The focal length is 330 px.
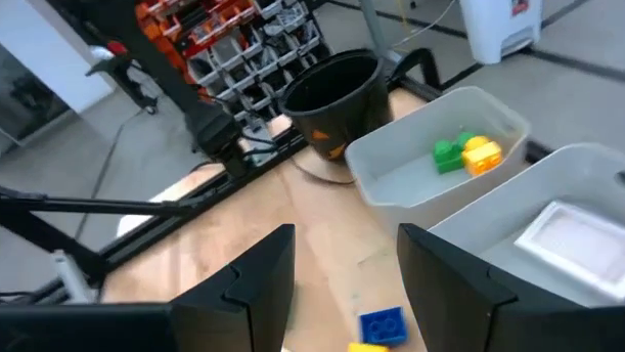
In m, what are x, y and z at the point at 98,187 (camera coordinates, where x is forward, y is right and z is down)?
(3.285, -2.137, 0.119)

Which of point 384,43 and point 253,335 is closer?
point 253,335

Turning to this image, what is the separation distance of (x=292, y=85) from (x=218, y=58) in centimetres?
167.6

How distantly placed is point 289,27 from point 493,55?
1.22m

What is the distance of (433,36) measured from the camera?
248.5cm

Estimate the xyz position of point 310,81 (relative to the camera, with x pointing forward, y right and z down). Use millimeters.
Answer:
(593, -3, -169)

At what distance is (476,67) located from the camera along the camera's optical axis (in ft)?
6.62

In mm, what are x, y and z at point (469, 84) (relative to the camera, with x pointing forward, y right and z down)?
(1926, 916, -535)

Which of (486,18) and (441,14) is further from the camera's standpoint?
(441,14)

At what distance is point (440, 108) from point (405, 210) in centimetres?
18.1

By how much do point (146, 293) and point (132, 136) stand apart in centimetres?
389.1

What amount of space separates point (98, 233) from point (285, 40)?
2.09 m

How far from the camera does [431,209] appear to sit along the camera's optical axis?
390mm

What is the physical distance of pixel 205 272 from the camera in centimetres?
55.2

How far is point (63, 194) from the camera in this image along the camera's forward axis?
343.9 centimetres

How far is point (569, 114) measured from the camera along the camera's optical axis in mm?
1469

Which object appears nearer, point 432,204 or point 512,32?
point 432,204

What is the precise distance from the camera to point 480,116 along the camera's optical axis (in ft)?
1.46

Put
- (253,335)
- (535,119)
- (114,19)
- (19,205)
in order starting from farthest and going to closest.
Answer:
(535,119) → (19,205) → (114,19) → (253,335)

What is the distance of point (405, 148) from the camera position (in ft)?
1.64

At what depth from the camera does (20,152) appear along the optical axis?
5422 millimetres

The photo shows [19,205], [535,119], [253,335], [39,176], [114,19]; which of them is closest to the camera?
[253,335]

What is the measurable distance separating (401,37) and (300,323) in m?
2.74
